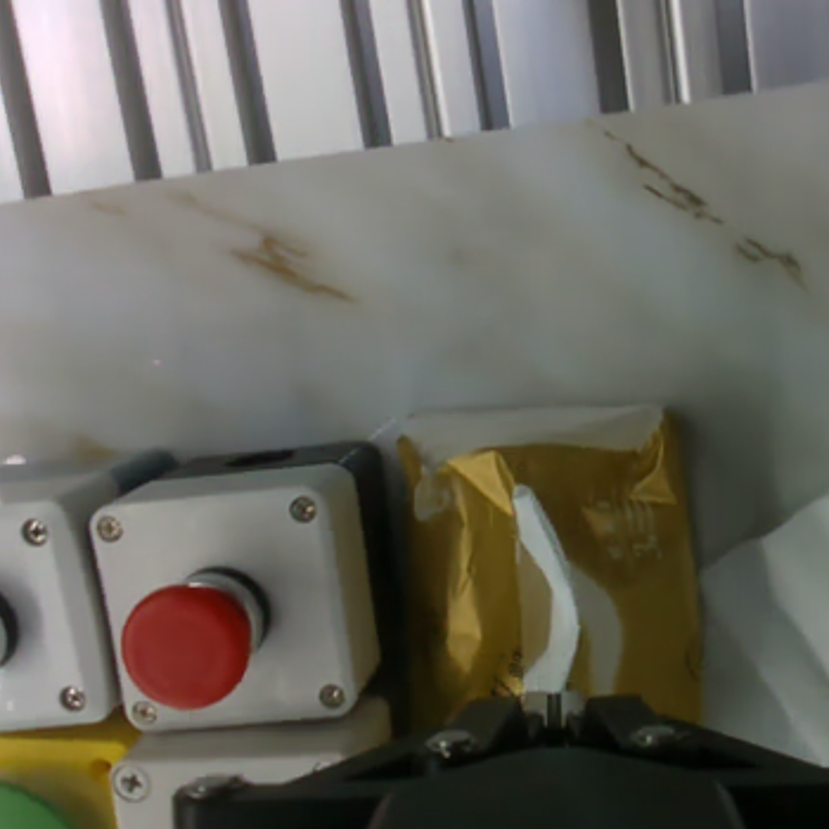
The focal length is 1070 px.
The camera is 33.9 centimetres above the table.
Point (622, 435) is 3.5 centimetres above the table.
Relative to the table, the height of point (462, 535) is 6.5 centimetres.
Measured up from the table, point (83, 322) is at 0.0 centimetres.
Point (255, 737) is 6.7 centimetres above the table.
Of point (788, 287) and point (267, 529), point (267, 529) is higher.
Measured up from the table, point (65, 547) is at 6.6 centimetres.
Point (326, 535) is 6.4 centimetres above the table.
